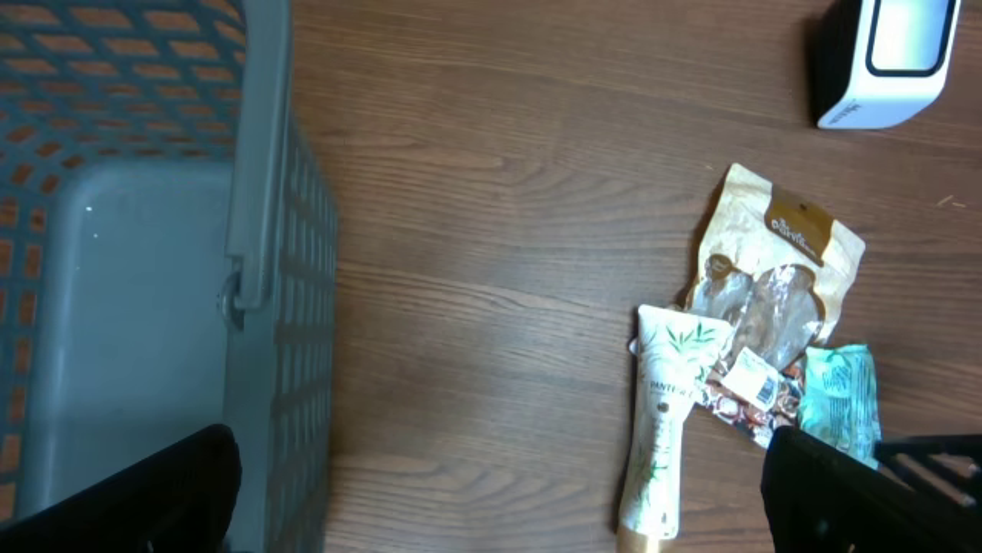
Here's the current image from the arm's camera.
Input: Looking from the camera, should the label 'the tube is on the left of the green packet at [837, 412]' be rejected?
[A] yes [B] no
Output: B
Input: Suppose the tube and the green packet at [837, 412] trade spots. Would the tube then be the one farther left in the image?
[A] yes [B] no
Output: B
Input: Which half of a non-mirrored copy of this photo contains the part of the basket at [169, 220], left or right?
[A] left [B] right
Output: A
